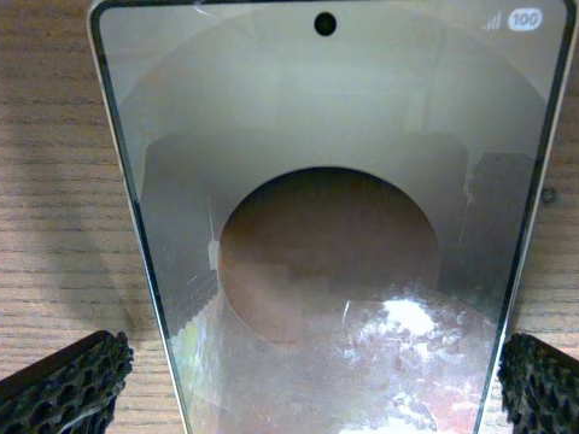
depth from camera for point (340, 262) roughly 3.3 inches
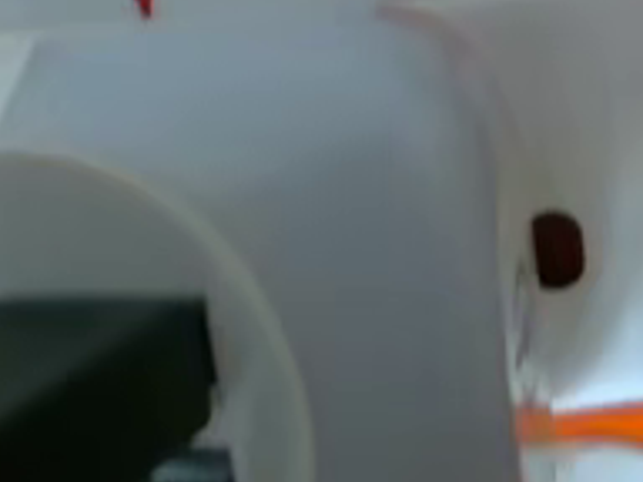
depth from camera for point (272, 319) roughly 2.5 inches
